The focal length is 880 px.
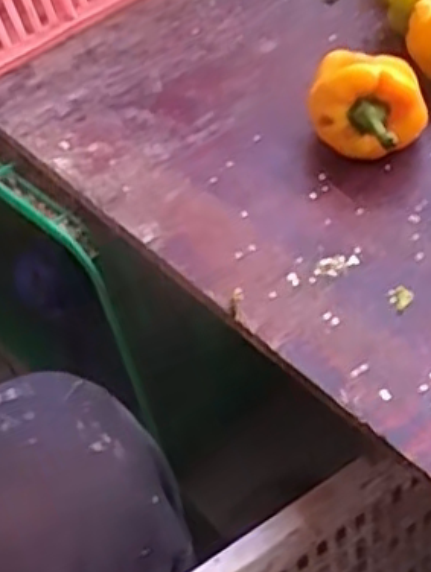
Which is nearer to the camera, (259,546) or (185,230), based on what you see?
(259,546)

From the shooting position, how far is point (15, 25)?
0.810 metres

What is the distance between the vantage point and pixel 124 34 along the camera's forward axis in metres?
0.825

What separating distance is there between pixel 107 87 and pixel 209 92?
0.090m

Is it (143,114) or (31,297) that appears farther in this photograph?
(31,297)

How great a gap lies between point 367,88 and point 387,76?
16 mm

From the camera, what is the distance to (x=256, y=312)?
55.6 cm

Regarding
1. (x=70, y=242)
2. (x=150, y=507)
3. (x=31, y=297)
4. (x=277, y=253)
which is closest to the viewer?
(x=150, y=507)

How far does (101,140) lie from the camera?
27.87 inches

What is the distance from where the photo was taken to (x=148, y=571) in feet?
1.375

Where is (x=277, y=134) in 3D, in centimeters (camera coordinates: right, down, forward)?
(4.9, -11.8, 69.2)

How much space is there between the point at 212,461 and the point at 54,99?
385mm

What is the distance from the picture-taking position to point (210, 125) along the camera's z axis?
0.713 meters

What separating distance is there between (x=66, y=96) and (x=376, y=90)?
27.8cm

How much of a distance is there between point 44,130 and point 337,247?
0.273 metres

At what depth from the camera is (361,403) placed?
1.624 feet

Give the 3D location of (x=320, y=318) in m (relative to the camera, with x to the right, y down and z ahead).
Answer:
(0.066, 0.021, 0.548)

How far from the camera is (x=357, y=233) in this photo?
602mm

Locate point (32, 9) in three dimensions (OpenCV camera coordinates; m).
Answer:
(-0.162, -0.246, 0.810)

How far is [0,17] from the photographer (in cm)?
79.8

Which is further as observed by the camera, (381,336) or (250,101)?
(250,101)

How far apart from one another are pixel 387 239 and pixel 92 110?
0.289m

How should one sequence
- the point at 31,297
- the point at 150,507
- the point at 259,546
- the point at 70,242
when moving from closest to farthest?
the point at 150,507
the point at 259,546
the point at 70,242
the point at 31,297
